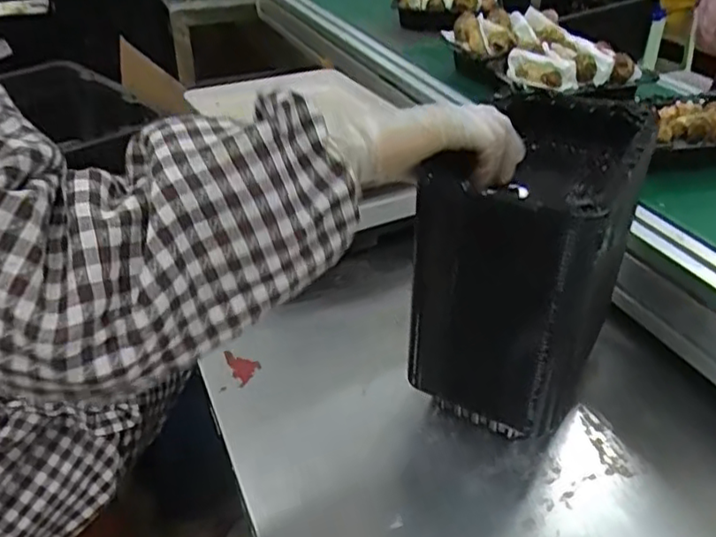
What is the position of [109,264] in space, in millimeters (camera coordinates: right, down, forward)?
(-124, -2, 325)

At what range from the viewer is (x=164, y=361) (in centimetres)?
35.9

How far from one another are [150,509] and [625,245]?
2.432 ft

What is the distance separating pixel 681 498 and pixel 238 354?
1.283ft

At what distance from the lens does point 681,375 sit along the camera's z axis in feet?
1.907

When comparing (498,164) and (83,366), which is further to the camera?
(498,164)

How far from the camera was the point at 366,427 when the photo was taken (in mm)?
544

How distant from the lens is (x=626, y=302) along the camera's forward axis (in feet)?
1.949

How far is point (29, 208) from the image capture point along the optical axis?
0.308m

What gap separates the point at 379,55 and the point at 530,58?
27.9cm

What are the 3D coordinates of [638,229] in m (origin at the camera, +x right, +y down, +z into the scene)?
(0.239, -0.033, 0.554)

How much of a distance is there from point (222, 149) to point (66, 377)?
0.141 m

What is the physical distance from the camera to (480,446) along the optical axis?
21.04 inches

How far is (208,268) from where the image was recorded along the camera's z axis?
35.2cm

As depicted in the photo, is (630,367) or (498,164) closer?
(498,164)

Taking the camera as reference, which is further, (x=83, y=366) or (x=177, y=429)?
(x=177, y=429)

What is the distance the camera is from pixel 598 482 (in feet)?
1.684

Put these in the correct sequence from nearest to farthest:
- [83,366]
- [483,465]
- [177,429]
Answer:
[83,366] < [483,465] < [177,429]

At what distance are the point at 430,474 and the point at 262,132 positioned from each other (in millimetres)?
302

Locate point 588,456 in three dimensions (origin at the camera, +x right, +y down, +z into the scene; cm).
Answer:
(18.8, 15.3, 53.0)

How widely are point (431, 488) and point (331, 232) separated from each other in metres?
0.236

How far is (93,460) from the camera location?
58.0 centimetres

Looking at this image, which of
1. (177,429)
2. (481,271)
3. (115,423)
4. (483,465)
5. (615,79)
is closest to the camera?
(481,271)
